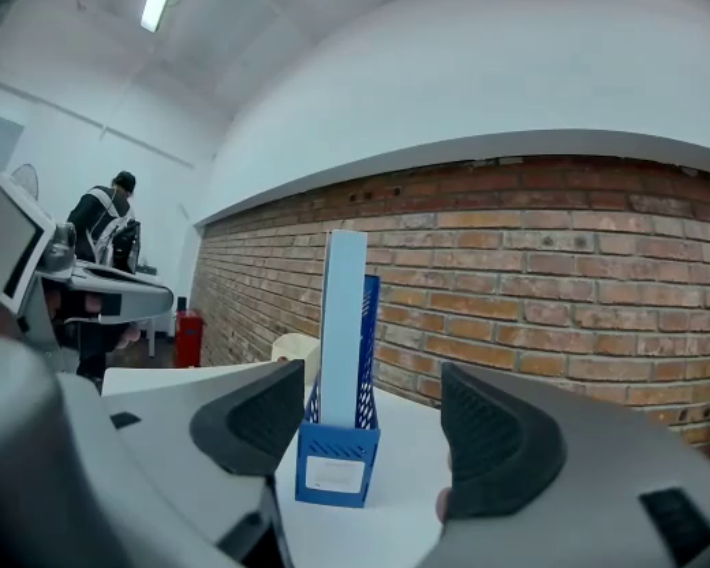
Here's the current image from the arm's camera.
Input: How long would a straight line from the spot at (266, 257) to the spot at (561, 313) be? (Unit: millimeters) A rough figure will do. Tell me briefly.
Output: It comes to 1228 mm.
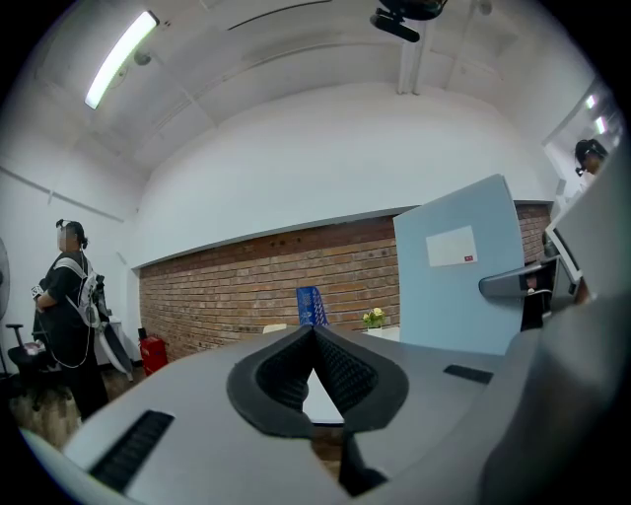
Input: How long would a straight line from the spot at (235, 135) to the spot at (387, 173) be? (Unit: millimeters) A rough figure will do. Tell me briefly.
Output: It comes to 1493 mm.
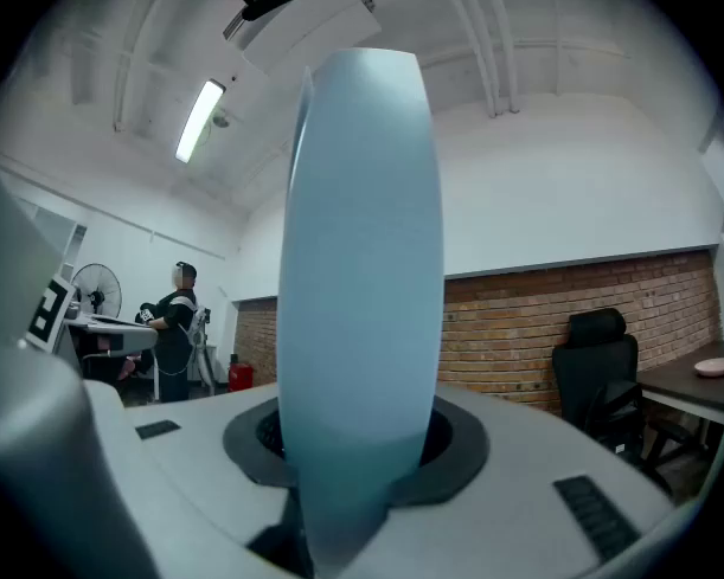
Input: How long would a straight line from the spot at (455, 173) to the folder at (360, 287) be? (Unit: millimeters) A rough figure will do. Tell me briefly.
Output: It comes to 1425 mm.
